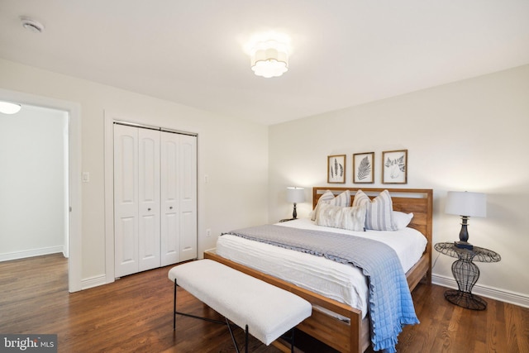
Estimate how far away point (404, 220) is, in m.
2.820
